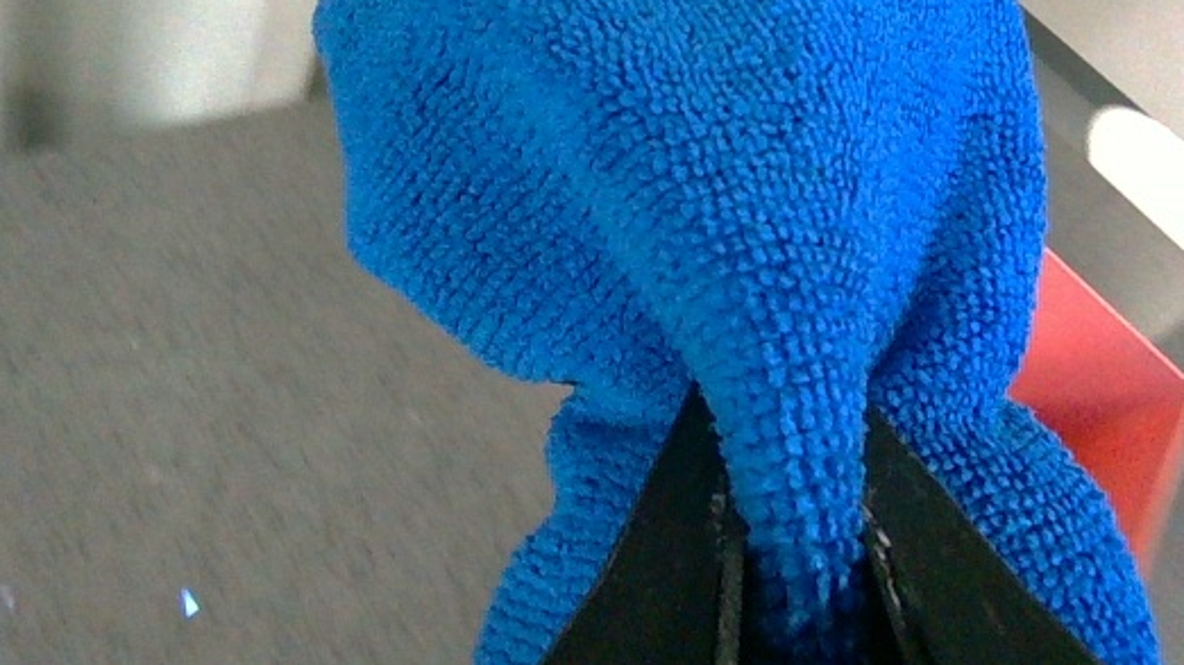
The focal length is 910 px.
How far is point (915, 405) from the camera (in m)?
0.100
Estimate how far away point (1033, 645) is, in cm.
6.1
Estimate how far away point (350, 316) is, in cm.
44.0
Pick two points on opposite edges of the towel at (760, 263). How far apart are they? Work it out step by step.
Real span ≈ 8.1 cm
Opposite edges: (447, 332), (1047, 201)
Span in the image = sqrt((1047 - 447)^2 + (332 - 201)^2) = 614 px
